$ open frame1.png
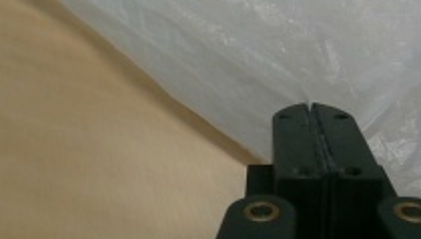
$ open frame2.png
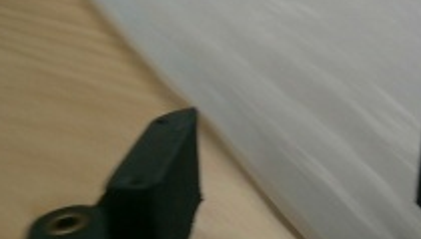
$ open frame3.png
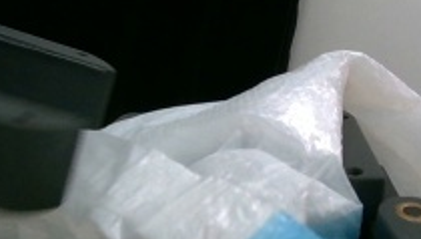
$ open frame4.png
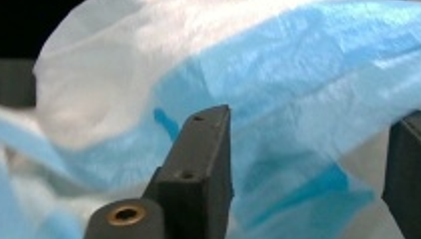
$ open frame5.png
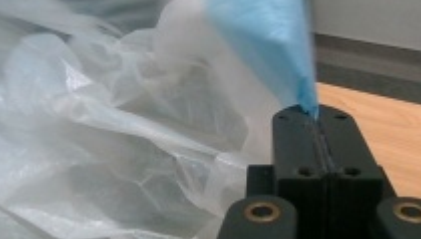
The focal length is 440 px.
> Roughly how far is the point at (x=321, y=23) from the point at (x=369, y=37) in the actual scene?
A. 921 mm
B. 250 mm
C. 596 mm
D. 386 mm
B. 250 mm
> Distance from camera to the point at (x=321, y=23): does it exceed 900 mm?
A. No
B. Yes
B. Yes
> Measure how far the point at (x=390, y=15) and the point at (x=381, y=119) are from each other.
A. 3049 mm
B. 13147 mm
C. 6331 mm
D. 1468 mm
D. 1468 mm
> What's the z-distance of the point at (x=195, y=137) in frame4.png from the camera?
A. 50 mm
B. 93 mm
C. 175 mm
B. 93 mm
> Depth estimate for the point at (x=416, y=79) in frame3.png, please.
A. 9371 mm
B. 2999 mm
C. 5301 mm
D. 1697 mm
D. 1697 mm
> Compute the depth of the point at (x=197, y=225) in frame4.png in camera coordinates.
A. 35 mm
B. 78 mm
B. 78 mm
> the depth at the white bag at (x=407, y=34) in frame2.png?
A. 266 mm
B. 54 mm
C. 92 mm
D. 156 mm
D. 156 mm
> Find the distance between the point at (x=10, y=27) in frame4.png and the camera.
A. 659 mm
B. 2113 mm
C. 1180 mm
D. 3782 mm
C. 1180 mm
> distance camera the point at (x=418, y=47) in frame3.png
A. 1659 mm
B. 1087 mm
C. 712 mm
A. 1659 mm
